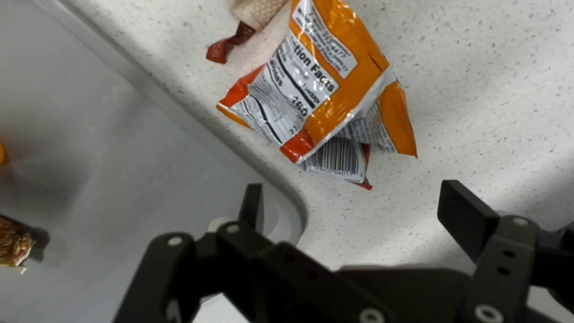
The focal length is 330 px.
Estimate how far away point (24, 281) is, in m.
0.346
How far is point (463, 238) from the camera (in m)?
0.139
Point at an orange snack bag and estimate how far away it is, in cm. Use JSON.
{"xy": [323, 81], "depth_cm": 15.5}
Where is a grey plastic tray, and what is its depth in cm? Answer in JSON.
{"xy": [120, 175], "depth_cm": 26.6}
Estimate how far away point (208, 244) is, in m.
0.115
